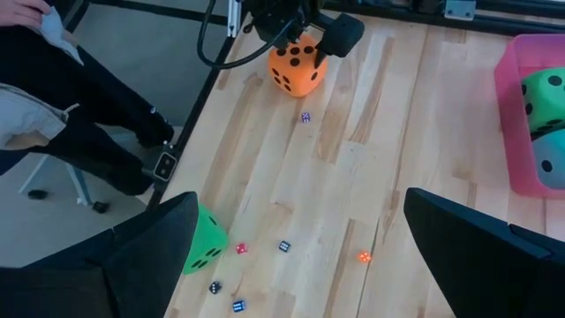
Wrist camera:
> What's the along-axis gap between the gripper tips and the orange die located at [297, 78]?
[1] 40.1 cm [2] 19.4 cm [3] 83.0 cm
1
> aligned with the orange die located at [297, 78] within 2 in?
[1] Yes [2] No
1
